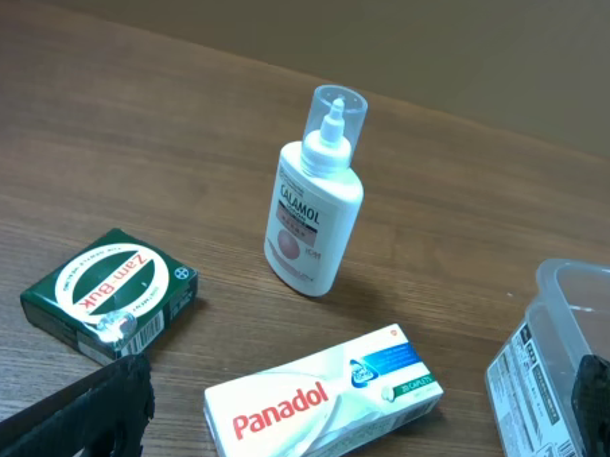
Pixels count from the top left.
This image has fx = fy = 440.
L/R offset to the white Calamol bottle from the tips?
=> 28 millimetres left
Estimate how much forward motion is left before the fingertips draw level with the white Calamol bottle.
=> 160 millimetres
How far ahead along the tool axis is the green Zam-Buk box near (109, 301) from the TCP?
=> 118 millimetres
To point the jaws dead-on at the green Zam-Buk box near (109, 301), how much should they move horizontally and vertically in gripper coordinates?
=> 138 millimetres left, 68 millimetres down
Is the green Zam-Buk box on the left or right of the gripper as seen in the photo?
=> left
